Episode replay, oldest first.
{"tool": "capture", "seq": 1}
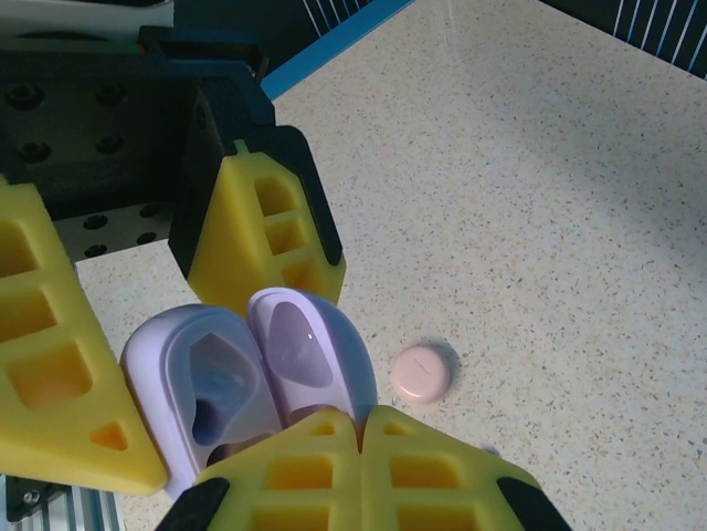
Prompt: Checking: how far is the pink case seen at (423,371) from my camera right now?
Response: Estimated at 36 centimeters.

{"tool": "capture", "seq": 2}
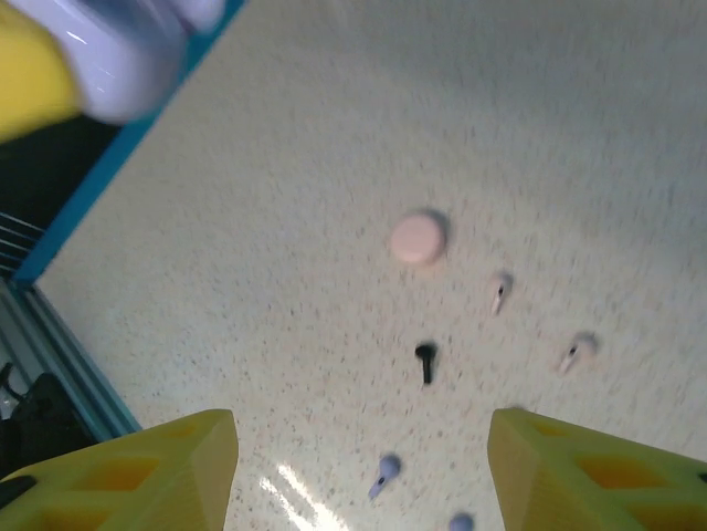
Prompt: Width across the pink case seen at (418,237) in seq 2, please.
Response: It's about 5 centimeters across.

